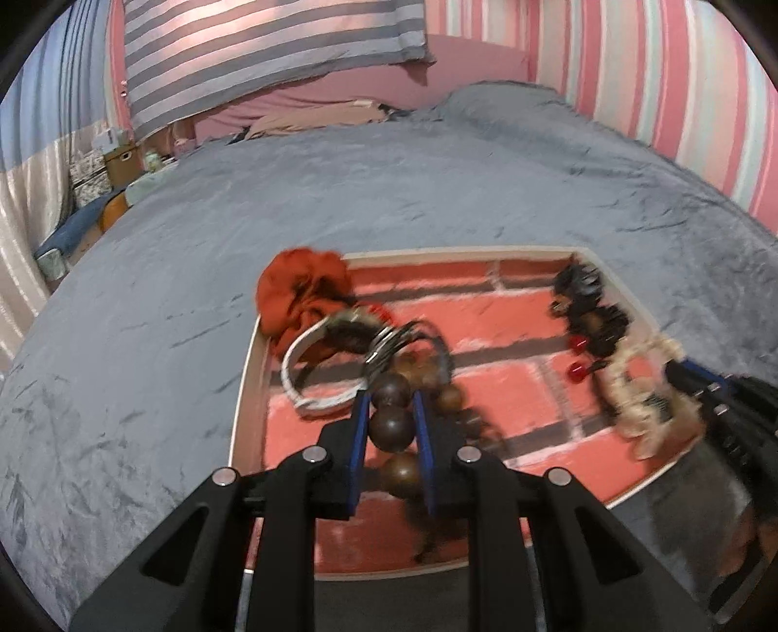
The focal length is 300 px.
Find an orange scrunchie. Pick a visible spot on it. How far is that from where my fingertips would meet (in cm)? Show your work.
Where the fingertips would meet: at (389, 396), depth: about 13.1 cm
Orange scrunchie: at (304, 286), depth: about 20.7 cm
Forward = object depth - fingertip depth = 20.7 - 13.1 = 7.6 cm
Right of the fingertips: about -6.1 cm
Down from the fingertips: about -5.8 cm
Straight-line distance = sqrt(forward^2 + right^2 + down^2) = sqrt(7.6^2 + (-6.1)^2 + (-5.8)^2) = 11.3 cm
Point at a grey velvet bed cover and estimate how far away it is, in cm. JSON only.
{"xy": [139, 360], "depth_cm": 20.8}
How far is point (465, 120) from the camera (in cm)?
105.6
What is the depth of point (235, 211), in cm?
43.7
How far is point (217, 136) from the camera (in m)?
1.220
